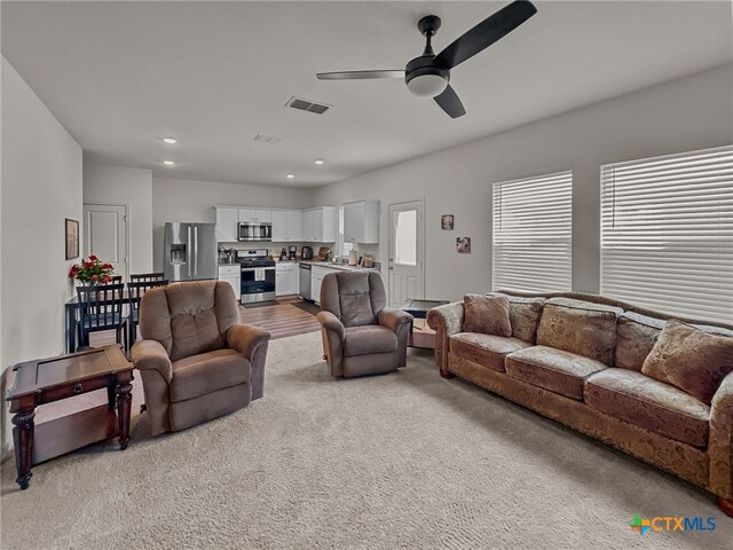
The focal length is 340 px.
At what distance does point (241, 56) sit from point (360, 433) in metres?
2.92

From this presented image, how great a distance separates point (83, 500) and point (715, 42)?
16.1 ft

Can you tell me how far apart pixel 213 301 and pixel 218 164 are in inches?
146

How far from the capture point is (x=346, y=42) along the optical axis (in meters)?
2.34

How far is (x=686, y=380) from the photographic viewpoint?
7.31ft

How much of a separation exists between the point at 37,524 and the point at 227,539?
100 centimetres

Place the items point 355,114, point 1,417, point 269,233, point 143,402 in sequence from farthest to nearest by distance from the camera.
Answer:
point 269,233
point 355,114
point 143,402
point 1,417

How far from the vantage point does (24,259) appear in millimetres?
2793

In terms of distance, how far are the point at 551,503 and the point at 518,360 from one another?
3.75ft

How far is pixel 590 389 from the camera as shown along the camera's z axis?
2.42 meters

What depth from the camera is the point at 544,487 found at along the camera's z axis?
2021 mm

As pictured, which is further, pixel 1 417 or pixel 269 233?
pixel 269 233

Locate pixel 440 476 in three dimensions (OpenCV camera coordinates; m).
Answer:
(0.46, 1.24, 2.11)

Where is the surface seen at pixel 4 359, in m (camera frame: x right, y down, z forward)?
(-2.49, 0.58, 2.35)

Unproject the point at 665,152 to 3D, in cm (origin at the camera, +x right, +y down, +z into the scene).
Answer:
(260, -106, 297)

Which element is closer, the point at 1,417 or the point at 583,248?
the point at 1,417

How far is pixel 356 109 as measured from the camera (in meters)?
3.52

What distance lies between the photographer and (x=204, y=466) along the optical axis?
2.20 metres

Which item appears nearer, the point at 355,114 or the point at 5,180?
the point at 5,180

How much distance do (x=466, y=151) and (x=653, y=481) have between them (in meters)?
3.97

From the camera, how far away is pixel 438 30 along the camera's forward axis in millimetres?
2170

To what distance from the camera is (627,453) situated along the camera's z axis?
2303 mm

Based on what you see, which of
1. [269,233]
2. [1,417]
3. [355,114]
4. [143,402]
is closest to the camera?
[1,417]
